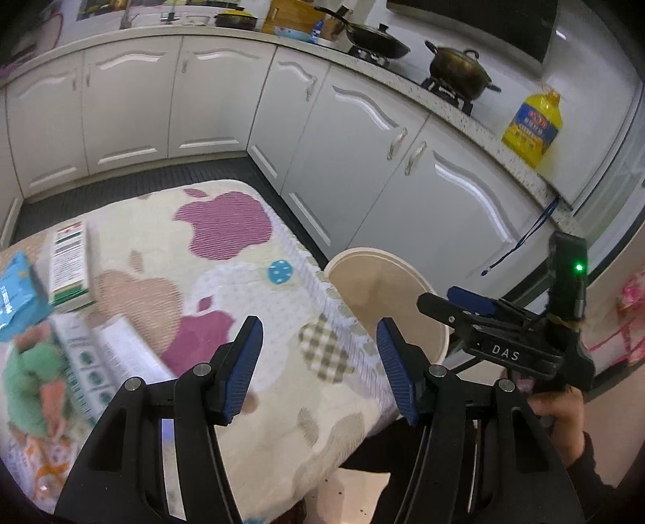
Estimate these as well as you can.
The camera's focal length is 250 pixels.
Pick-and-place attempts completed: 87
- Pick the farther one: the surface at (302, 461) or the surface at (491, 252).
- The surface at (491, 252).
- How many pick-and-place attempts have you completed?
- 87 attempts
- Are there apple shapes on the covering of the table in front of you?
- Yes, there are.
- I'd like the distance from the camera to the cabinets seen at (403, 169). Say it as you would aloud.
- Twenty-four inches.
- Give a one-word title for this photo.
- Kitchen
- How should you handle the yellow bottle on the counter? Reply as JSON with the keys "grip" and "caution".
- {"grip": "close firmly around the body without crushing it", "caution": "keep it upright in case it holds liquid"}
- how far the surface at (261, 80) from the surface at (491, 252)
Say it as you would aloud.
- Forty-nine inches.
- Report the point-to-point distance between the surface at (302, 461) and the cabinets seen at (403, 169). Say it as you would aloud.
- Twenty-six inches.
